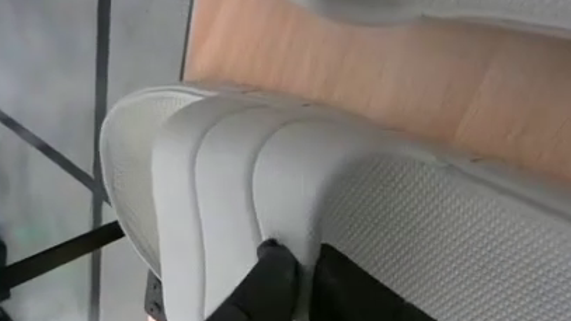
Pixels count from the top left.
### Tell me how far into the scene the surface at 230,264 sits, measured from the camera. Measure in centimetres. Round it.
12 cm, roughly.

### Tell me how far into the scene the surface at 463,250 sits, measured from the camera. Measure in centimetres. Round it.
11 cm, roughly.

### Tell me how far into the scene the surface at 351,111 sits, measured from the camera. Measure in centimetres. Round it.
14 cm, roughly.

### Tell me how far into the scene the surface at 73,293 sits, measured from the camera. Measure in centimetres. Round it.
225 cm, roughly.

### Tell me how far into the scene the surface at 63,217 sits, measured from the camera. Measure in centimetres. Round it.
210 cm, roughly.

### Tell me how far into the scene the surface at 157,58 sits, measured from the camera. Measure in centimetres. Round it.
151 cm, roughly.

